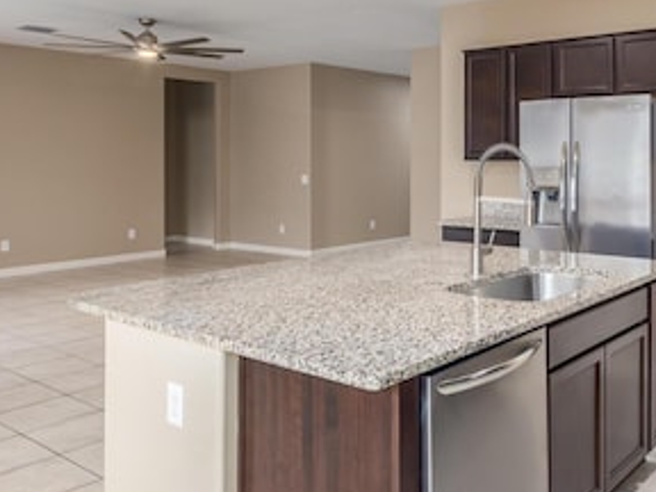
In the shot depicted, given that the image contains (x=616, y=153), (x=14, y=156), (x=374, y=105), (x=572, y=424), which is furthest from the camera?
(x=374, y=105)

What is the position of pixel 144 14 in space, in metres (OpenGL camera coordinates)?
(-1.66, 2.16, -6.45)

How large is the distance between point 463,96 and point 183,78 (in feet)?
17.0

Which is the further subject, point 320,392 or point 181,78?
point 181,78

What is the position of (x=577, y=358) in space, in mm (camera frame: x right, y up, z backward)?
(830, -371, -2209)

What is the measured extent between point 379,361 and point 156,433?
916 mm

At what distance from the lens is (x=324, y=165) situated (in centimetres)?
938

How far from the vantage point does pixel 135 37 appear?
6.57 metres

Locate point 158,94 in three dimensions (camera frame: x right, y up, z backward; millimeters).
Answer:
(-2200, 2065, -9416)

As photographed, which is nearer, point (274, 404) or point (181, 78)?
point (274, 404)

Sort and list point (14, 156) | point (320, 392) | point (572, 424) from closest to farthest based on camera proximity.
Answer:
1. point (320, 392)
2. point (572, 424)
3. point (14, 156)

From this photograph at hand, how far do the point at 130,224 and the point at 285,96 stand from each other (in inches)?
102

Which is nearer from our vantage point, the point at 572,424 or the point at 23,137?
the point at 572,424

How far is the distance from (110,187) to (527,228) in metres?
7.12

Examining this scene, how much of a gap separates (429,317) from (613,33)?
3.55 metres

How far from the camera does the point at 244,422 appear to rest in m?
1.99

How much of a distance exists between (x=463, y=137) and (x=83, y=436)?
11.4 ft

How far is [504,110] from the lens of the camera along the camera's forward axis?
512 cm

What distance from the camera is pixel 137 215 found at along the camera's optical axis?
9.47 meters

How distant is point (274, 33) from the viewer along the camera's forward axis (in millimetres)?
7155

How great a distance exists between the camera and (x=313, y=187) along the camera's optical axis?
9264mm

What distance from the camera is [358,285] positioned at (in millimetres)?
2531

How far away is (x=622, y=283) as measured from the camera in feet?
7.84
